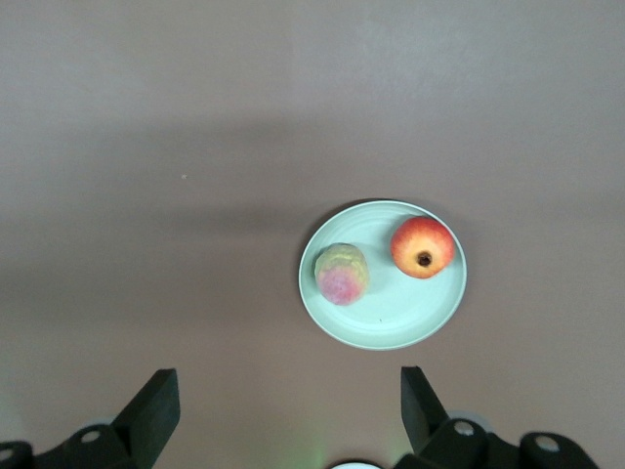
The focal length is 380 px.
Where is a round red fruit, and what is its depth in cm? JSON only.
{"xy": [423, 248], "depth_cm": 44.1}
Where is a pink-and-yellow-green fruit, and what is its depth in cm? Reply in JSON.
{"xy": [340, 275], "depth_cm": 47.7}
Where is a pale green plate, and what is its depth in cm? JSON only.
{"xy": [391, 313], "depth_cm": 55.9}
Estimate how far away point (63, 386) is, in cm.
65.7
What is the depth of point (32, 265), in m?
0.574
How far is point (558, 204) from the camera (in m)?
0.494
